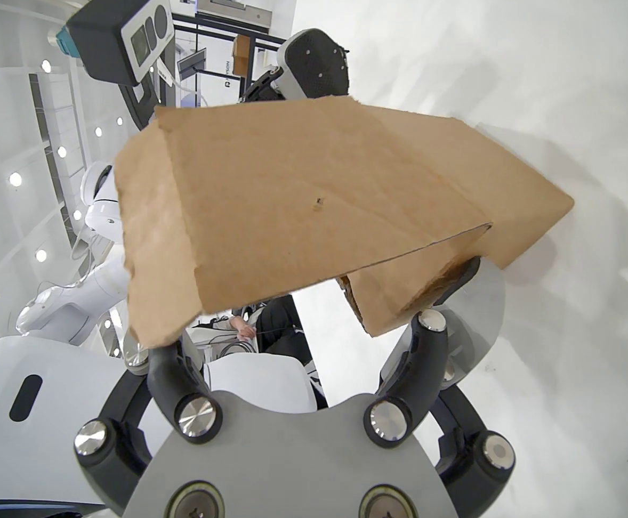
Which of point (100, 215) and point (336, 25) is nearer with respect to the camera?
point (100, 215)

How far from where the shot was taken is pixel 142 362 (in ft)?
0.255

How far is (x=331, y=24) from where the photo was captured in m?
0.333

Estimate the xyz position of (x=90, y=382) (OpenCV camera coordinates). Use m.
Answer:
(-0.353, 0.197, 0.389)

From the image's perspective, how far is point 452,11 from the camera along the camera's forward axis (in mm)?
152

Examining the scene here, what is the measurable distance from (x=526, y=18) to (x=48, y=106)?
17.482ft

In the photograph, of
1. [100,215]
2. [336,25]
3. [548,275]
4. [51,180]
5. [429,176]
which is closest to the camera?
[429,176]

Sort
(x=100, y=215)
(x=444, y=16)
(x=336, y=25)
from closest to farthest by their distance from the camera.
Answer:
(x=444, y=16) → (x=100, y=215) → (x=336, y=25)

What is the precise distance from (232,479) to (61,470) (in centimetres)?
46.7

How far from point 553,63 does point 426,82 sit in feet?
0.303

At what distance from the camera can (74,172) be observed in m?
3.726

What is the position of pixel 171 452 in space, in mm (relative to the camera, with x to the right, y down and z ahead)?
(-30, 41, 53)

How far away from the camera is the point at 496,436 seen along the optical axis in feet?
0.229

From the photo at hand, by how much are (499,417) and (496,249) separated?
0.099 meters

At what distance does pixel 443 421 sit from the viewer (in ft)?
0.278

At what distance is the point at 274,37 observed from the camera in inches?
42.85

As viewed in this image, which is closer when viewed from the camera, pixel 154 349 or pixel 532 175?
pixel 154 349

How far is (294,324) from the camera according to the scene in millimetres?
1211

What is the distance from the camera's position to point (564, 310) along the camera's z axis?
0.110 m

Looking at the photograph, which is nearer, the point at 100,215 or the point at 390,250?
the point at 390,250

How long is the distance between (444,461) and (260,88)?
0.738ft

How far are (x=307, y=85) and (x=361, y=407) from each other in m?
0.201

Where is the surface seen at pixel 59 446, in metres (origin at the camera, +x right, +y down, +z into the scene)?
(-0.339, 0.254, 0.317)
